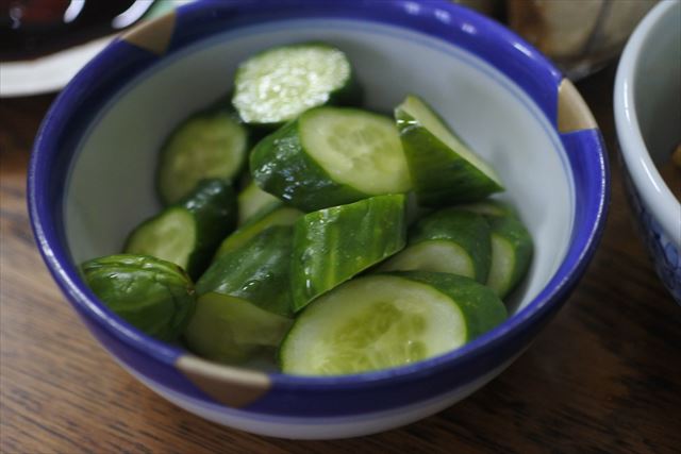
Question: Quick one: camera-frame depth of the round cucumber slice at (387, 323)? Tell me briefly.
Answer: Close to 10.0 inches.

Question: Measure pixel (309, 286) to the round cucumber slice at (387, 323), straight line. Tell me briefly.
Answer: Somewhere around 0.7 inches.

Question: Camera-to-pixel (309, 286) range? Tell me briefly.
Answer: About 10.0 inches.

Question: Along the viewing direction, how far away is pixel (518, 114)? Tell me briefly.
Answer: Close to 11.5 inches.

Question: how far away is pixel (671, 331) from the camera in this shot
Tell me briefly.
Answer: Maybe 11.3 inches.

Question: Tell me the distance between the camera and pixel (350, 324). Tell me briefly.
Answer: Maybe 10.0 inches.

